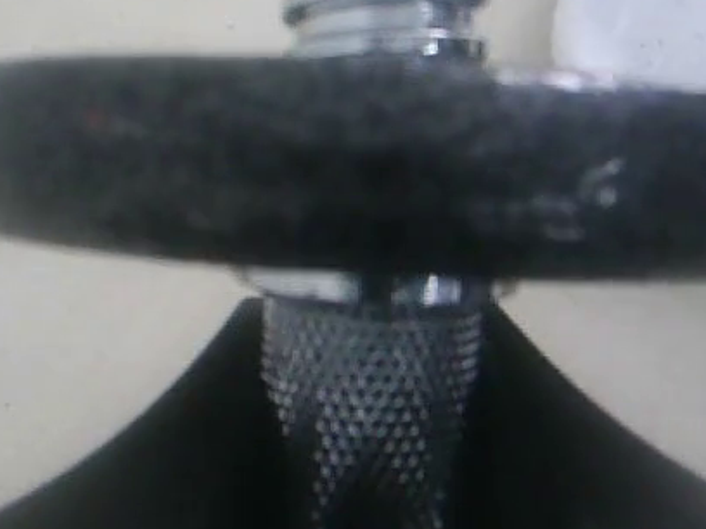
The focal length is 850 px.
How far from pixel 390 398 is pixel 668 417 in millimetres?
123

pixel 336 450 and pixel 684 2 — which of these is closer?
pixel 336 450

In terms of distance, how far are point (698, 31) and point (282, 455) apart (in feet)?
0.578

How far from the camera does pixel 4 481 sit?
7.78 inches

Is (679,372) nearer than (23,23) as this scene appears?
Yes

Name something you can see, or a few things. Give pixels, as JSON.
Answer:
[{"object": "small black disc", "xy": [381, 165]}]

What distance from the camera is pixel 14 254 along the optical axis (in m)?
0.215

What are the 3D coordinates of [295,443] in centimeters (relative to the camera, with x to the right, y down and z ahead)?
(-0.6, 1.9, 9.1)

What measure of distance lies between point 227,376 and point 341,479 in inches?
0.64

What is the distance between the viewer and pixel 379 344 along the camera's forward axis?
8.8 cm

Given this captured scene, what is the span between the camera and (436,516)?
0.301ft

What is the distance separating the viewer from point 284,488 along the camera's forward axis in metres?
0.092

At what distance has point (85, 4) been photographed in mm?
239

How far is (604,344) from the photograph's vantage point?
0.196 meters

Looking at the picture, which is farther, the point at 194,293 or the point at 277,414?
the point at 194,293

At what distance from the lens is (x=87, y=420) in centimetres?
20.2

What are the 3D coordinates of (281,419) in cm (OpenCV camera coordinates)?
(-0.8, 1.6, 9.2)

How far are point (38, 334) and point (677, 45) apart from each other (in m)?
0.175
